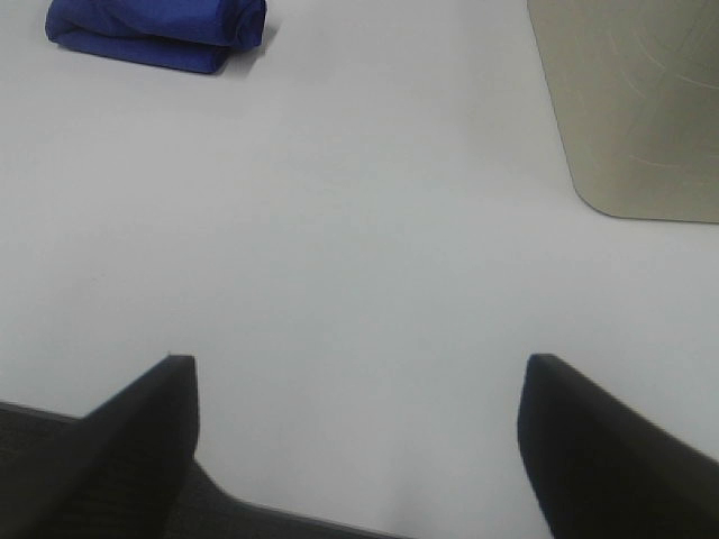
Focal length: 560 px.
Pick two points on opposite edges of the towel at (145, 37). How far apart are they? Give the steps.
True span ~ 18.8 cm
Endpoints: (47, 37), (261, 37)
Apparent span = 261 - 47 = 214 px
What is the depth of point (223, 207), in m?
0.406
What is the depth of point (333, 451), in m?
0.318
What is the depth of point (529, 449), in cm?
11.9
